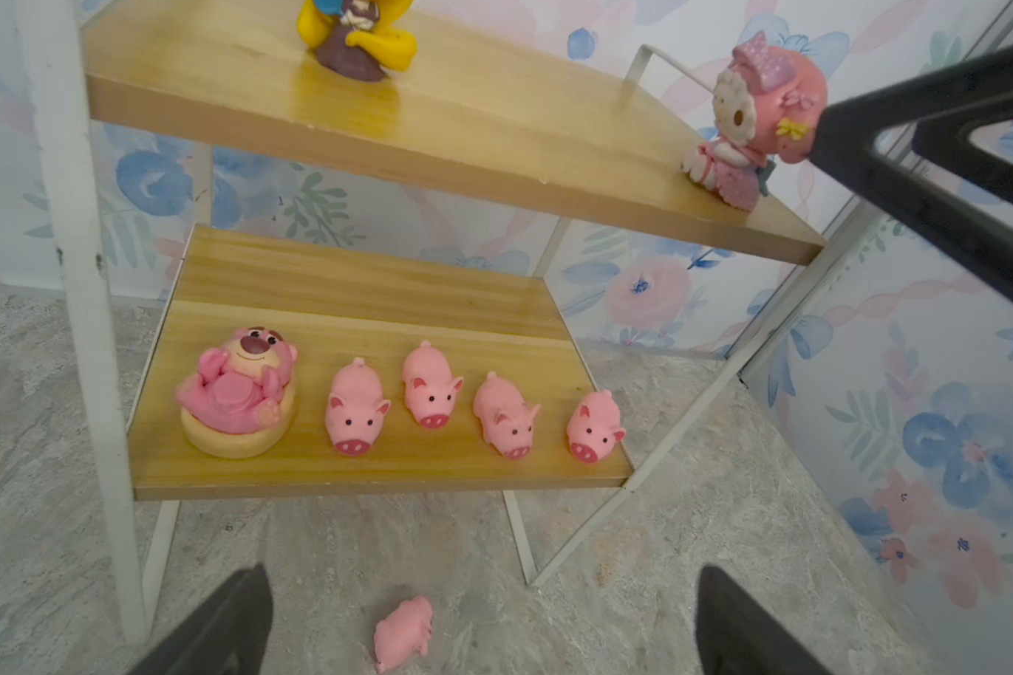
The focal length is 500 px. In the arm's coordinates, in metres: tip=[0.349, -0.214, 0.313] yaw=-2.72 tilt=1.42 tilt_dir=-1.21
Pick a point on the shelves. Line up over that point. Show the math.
Shelves: at (470, 106)
Going straight down, the gripper lands: below the image
Offset right in the image ~ -0.015 m
Offset up in the image ~ 0.160 m
Image right, in the arm's axes = (cos(yaw), sin(yaw)) = (cos(-2.72), sin(-2.72)) = (-0.912, -0.409)
Image up, in the arm's axes = (-sin(yaw), cos(yaw)) = (0.409, -0.912)
Move = offset right * image right + offset up * image up = -0.015 * (-0.912, -0.409) + 0.160 * (0.409, -0.912) = (0.079, -0.140) m
Target = tip + move = (0.349, -0.214) + (0.079, -0.140) = (0.428, -0.354) m
Length of the move = sqrt(0.079**2 + (-0.140)**2) = 0.161 m
Lined up before moving (within 0.02 m)? 0.161 >= 0.02, so no
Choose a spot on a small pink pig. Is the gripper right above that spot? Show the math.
Small pink pig: at (406, 632)
Going straight down, the gripper lands: below the image
Offset right in the image ~ 0.042 m
Offset up in the image ~ 0.104 m
Image right, in the arm's axes = (cos(yaw), sin(yaw)) = (cos(-2.72), sin(-2.72)) = (-0.912, -0.409)
Image up, in the arm's axes = (-sin(yaw), cos(yaw)) = (0.409, -0.912)
Move = offset right * image right + offset up * image up = 0.042 * (-0.912, -0.409) + 0.104 * (0.409, -0.912) = (0.004, -0.112) m
Target = tip + move = (0.349, -0.214) + (0.004, -0.112) = (0.353, -0.326) m
Length of the move = sqrt(0.004**2 + (-0.112)**2) = 0.112 m
Lined up (within 0.02 m)? 0.112 >= 0.02, so no
